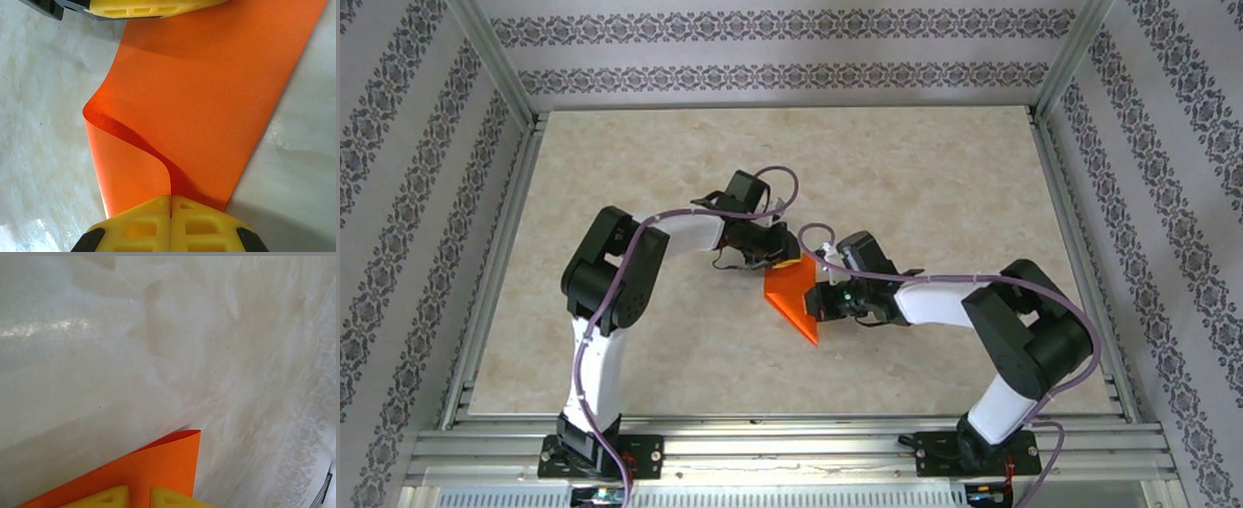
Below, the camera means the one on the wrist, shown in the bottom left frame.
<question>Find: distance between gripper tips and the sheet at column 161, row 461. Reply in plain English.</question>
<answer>The separation between the fingertips and the sheet at column 161, row 461 measures 17 millimeters.</answer>
